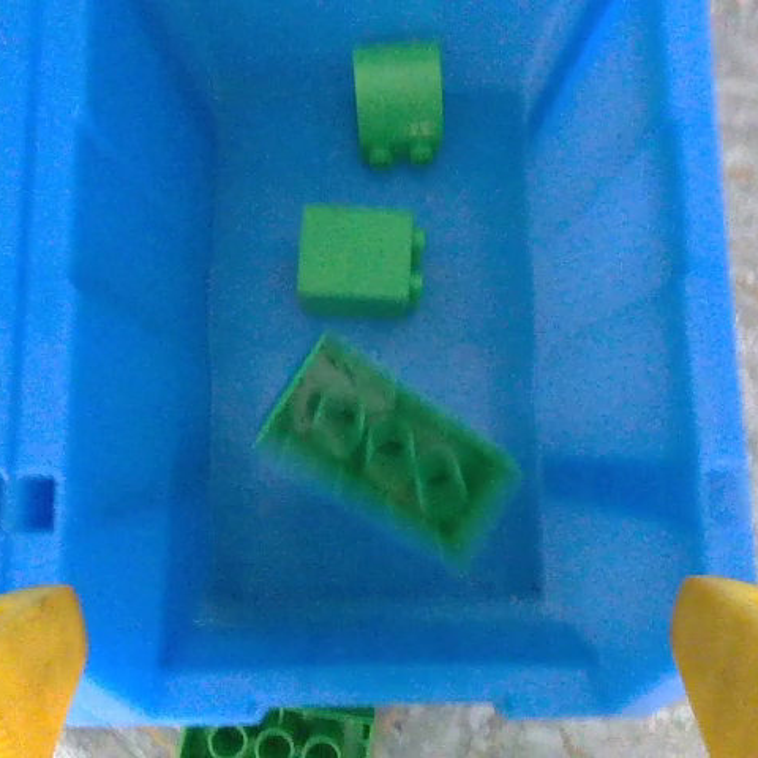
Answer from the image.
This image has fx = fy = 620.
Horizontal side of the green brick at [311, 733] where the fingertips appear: right
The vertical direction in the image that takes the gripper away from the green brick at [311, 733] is up.
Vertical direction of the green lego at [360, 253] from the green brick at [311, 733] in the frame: up
